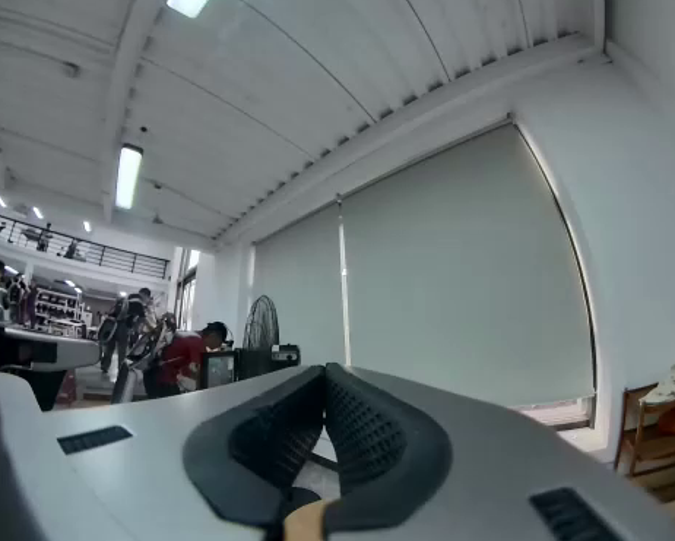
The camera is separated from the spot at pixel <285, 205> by 2.94 m.
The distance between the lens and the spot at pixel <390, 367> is 1.85 m.
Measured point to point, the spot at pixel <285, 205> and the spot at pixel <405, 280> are 1.94 m apart.
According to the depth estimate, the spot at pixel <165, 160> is 2.04 m from the camera.
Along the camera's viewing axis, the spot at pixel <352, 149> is 2.16 m out.
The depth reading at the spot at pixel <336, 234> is 2.53 m.
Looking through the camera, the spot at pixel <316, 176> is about 2.46 m away.
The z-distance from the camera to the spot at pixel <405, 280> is 1.92 m.
